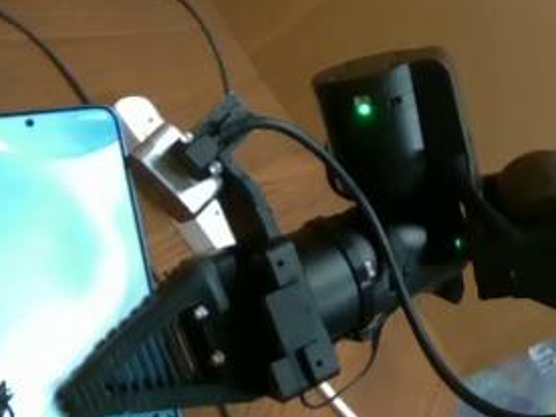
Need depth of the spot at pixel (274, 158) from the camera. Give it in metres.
~0.861 metres
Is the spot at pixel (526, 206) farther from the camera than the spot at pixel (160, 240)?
nope
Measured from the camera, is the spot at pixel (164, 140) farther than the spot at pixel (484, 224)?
yep
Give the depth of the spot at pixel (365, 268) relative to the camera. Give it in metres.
~0.304 metres
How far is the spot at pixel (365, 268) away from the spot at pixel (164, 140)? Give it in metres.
~0.357 metres
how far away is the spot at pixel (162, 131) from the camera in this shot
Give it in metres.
~0.623 metres
